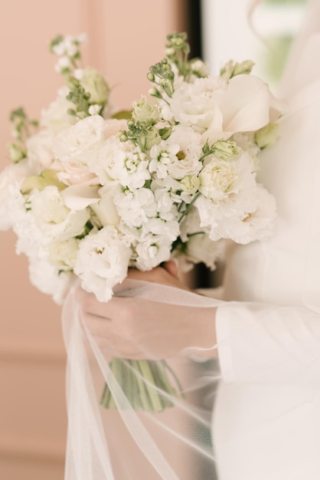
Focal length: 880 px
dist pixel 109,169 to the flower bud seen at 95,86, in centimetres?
15.0 centimeters
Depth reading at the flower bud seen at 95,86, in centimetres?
84.6 centimeters
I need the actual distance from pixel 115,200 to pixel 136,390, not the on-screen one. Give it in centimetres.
18.9 centimeters
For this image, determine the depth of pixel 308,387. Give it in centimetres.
74.7 centimeters
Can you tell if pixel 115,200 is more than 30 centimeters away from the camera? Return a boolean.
True
